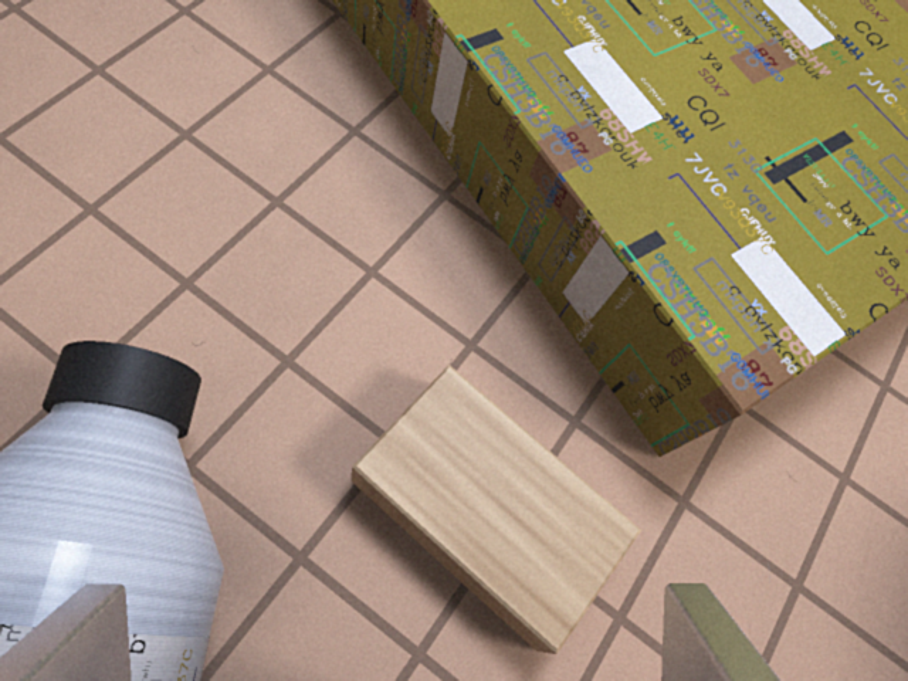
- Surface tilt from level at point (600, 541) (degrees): 0
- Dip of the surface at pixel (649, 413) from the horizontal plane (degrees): 90
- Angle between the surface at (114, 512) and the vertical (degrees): 48
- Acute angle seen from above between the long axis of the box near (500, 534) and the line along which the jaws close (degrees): 40
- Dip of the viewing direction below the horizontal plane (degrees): 65
